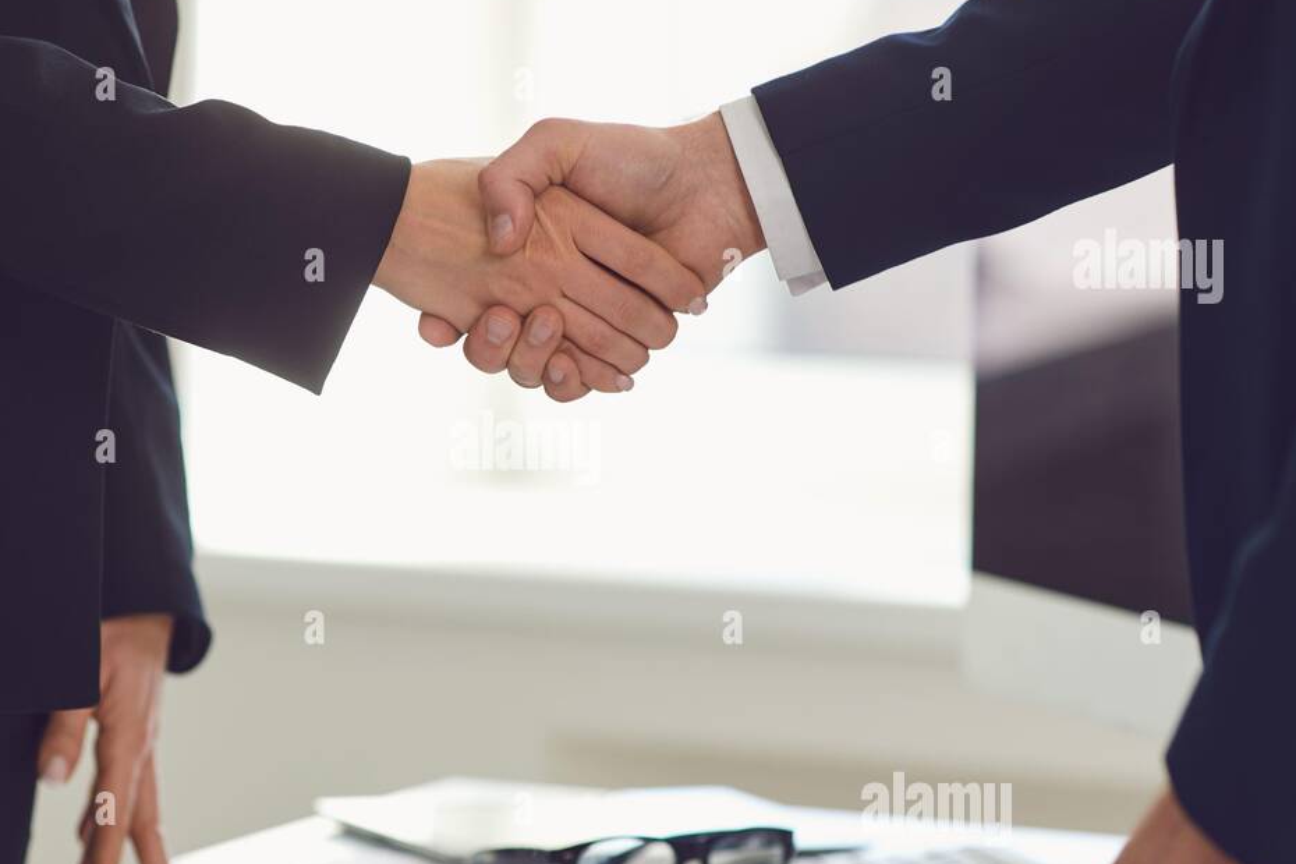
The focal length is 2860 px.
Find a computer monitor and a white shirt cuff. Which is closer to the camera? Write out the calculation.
Computer monitor: at (1079, 389), depth: about 161.4 cm
White shirt cuff: at (772, 197), depth: about 145.3 cm
Comparison: 145.3 < 161.4
Closer to the camera: white shirt cuff
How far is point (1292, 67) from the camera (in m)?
1.08
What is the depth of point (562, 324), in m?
1.55
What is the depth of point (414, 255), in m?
1.46
